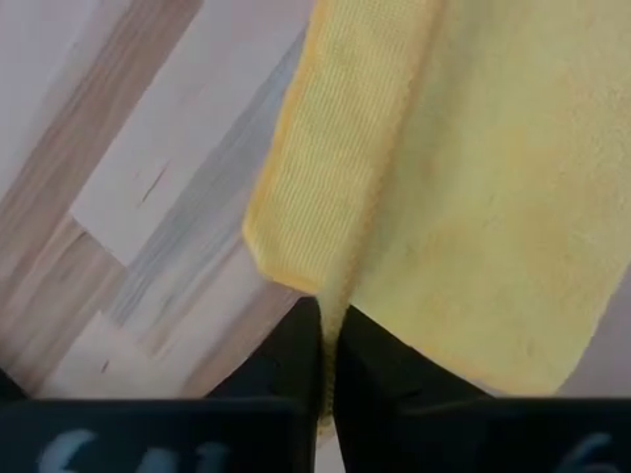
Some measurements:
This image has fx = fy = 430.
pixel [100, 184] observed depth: 204 mm
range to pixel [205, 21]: 184 mm
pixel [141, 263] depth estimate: 207 mm
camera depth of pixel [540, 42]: 166 mm
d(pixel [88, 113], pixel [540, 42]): 197 mm
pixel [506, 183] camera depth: 173 mm
